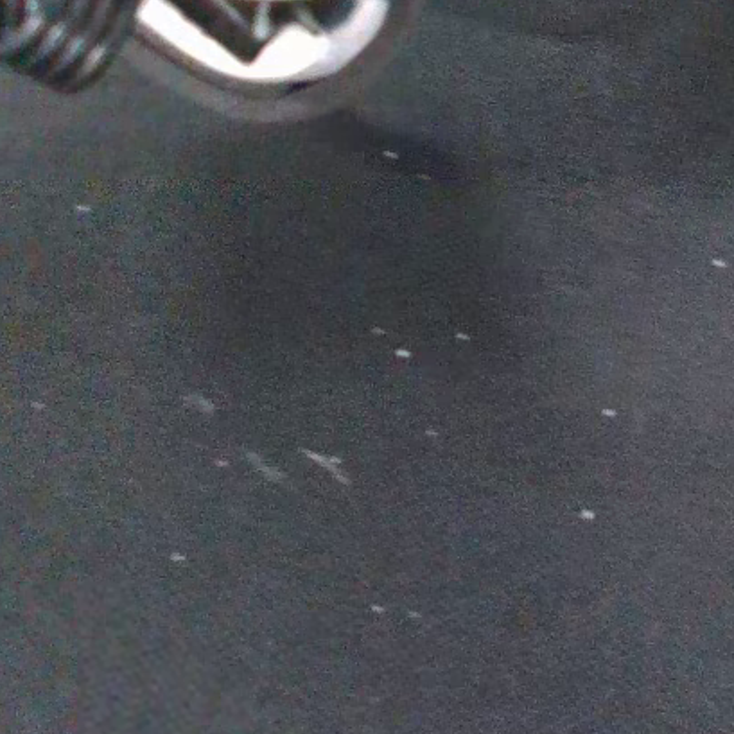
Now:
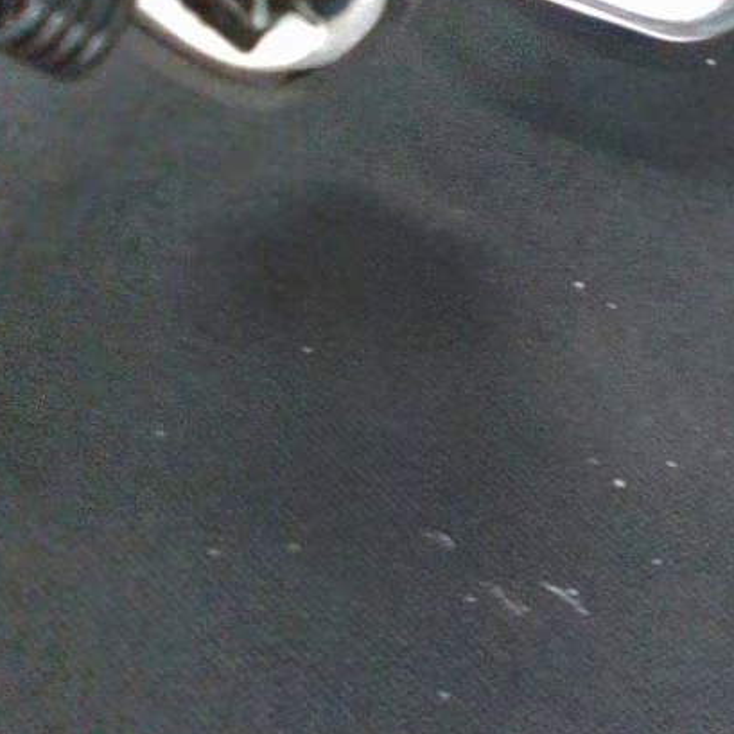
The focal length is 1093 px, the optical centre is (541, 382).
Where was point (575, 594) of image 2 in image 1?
[338, 463]
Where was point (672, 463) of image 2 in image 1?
[463, 336]
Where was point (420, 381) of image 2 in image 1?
[200, 245]
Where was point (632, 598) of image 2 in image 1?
[398, 468]
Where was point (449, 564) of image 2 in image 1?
[205, 427]
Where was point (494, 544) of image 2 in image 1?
[256, 409]
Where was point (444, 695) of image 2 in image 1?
[177, 557]
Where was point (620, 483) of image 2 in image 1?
[403, 353]
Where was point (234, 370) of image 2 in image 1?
[4, 228]
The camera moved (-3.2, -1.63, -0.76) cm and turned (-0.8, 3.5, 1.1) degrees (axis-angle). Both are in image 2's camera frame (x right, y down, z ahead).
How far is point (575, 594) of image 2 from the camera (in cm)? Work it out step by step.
Same point in image 1: (338, 463)
Lens distortion: small
Without the rotation = (338, 463) rotated by (0.8, -3.5, -1.1) degrees = (270, 453)
Parallax in x = 270 - 575 = -305 px
Pixels from centre = 270 - 541 = -271 px
Depth = (focal length * move right - pixels from centre * move ahead) / parallax = (1093 * (-3.2) - (-271) * (-0.76)) / (-305) = (-3497.6 - 205.96) / (-305) = -3703.56 / (-305) = 12.1 cm
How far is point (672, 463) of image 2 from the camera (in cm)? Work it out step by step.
Same point in image 1: (463, 336)
Lens distortion: small
Without the rotation = (463, 336) rotated by (0.8, -3.5, -1.1) degrees = (394, 323)
Parallax in x = 394 - 672 = -278 px
Pixels from centre = 394 - 541 = -147 px
Depth = (focal length * move right - pixels from centre * move ahead) / parallax = (1093 * (-3.2) - (-147) * (-0.76)) / (-278) = (-3497.6 - 111.72) / (-278) = -3609.32 / (-278) = 13.0 cm
